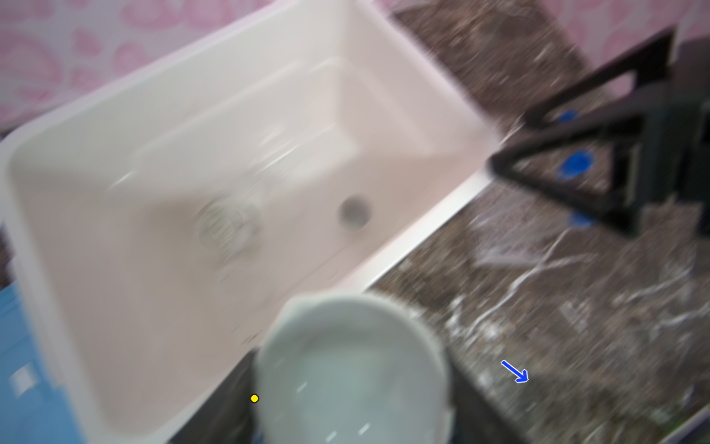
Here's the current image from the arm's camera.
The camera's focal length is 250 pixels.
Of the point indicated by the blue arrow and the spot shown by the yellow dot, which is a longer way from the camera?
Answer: The point indicated by the blue arrow.
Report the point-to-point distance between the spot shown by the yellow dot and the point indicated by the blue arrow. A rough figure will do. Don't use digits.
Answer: Thirty-six centimetres.
